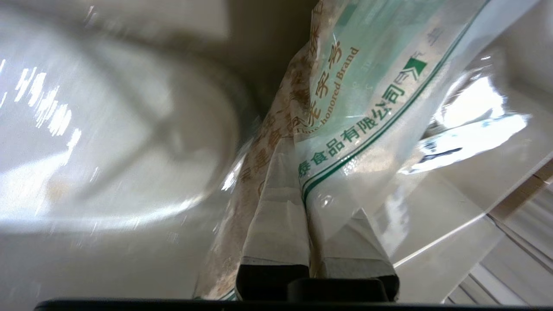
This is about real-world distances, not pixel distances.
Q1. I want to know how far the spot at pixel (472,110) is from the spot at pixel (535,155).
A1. Roughly 8.3 inches

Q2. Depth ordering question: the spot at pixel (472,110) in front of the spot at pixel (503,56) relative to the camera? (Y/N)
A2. N

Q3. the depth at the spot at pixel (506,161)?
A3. Roughly 23.5 inches

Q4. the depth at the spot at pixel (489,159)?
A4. Roughly 24.3 inches

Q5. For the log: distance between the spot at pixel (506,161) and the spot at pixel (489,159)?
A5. Roughly 1.2 inches

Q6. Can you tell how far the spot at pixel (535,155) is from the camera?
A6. Roughly 22.2 inches

